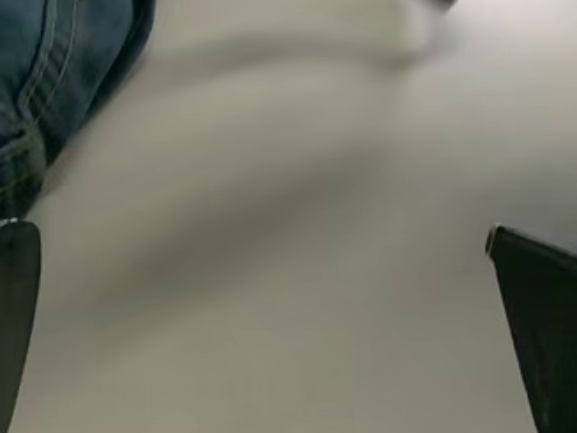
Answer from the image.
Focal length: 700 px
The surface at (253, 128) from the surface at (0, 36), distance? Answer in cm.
Best guess: 8.6 cm.
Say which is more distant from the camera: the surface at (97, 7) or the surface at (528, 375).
The surface at (97, 7) is the farther one.
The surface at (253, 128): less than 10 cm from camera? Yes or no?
No.
